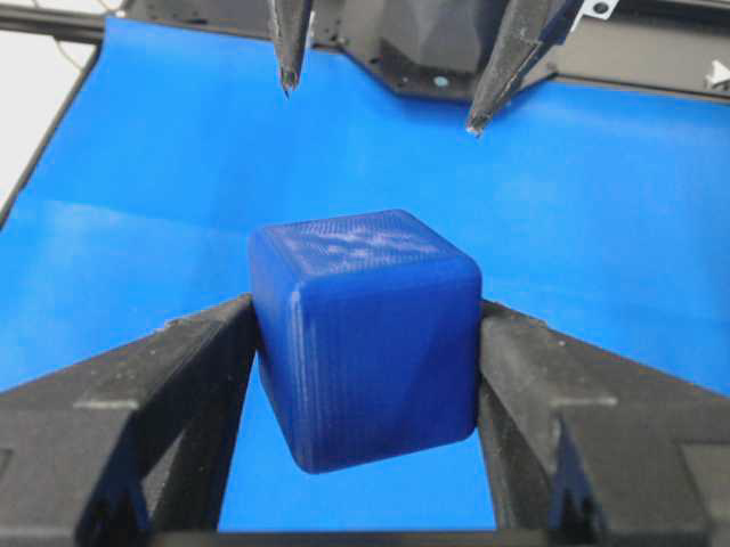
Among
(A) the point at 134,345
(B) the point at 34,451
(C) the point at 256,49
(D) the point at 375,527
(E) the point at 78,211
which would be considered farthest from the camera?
(C) the point at 256,49

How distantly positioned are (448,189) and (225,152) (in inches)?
7.05

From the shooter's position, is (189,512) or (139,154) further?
(139,154)

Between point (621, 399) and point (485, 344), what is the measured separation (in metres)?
0.036

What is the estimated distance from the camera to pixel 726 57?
0.724m

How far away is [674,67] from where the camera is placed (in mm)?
706

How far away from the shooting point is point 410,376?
131mm

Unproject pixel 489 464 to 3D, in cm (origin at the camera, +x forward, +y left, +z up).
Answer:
(12.4, -2.2, -3.0)

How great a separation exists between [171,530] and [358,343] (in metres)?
0.042

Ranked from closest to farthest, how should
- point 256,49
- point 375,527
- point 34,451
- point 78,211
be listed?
point 34,451 < point 375,527 < point 78,211 < point 256,49

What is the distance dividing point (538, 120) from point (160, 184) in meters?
0.324

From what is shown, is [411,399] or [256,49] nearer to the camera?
[411,399]

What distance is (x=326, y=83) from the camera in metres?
0.648

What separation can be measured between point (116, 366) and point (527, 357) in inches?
2.31

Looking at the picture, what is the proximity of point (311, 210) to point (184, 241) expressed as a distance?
97 millimetres

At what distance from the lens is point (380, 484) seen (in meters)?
0.430

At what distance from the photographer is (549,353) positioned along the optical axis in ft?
0.357

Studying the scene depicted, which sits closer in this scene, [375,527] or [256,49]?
[375,527]

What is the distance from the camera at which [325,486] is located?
42.7cm

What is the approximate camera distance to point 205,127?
60.4 centimetres

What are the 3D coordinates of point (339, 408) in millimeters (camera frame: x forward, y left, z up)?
(130, 4, -22)

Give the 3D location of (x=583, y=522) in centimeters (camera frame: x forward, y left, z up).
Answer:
(8.1, -2.4, -2.6)

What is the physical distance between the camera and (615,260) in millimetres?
551
